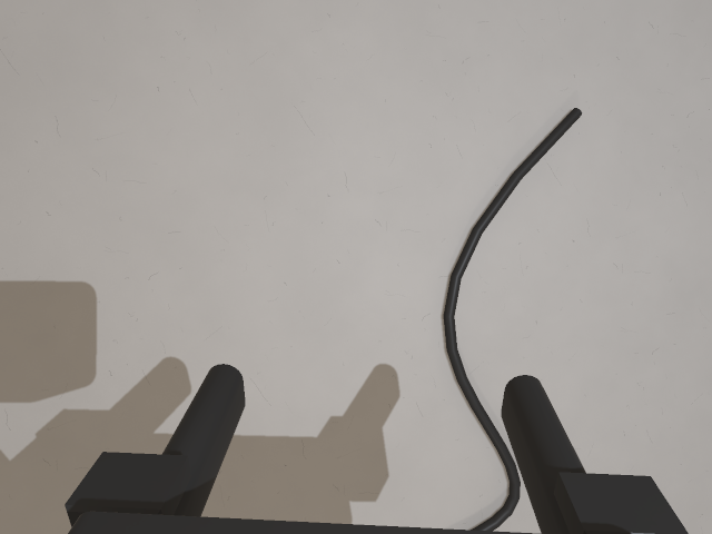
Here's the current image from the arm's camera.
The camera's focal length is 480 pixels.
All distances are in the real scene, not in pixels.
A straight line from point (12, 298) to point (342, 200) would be 19 cm long.
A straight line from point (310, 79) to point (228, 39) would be 5 cm long.
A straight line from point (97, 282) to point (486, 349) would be 24 cm long.
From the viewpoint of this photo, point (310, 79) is 29 cm away.
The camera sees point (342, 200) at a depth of 29 cm.
